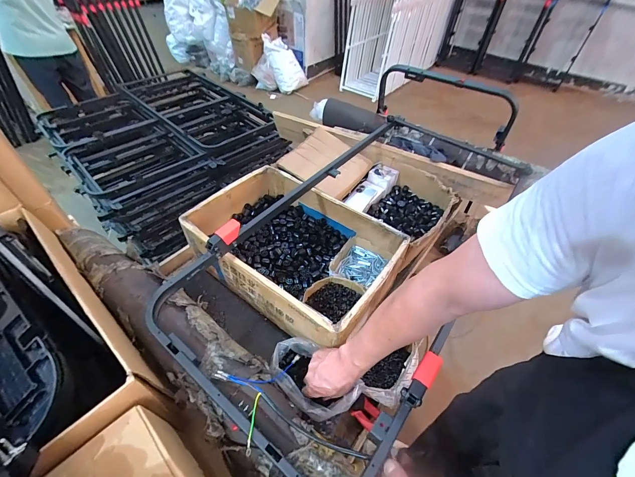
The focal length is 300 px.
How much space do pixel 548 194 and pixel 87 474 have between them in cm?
61.6

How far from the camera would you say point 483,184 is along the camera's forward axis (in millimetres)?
959

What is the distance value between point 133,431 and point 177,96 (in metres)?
2.52

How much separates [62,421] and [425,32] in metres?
2.65

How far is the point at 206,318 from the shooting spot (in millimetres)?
602

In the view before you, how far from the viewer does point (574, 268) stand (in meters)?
0.27

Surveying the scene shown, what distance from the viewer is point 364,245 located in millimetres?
890

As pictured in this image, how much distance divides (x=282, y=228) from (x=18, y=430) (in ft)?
2.24

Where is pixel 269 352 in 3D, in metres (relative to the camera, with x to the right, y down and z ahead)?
(-0.131, 0.308, 0.806)

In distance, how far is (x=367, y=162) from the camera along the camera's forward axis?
3.627 feet

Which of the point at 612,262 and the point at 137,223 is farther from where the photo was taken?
the point at 137,223

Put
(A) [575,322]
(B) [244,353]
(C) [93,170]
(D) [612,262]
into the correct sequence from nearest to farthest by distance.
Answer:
(D) [612,262], (A) [575,322], (B) [244,353], (C) [93,170]

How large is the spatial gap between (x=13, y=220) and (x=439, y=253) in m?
1.13

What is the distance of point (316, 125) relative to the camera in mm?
1184

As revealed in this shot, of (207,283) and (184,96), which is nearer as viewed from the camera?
(207,283)

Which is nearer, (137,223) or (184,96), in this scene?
(137,223)

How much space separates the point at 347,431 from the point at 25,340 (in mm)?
622

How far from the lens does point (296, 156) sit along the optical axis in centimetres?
107.9

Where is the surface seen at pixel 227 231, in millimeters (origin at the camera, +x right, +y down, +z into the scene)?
(-199, -16, 662)

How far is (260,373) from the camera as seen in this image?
21.58 inches

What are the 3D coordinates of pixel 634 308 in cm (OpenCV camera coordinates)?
(23.4, 5.2, 22.0)

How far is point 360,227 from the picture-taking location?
85.6 centimetres

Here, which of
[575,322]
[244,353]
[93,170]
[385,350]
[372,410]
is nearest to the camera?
[575,322]
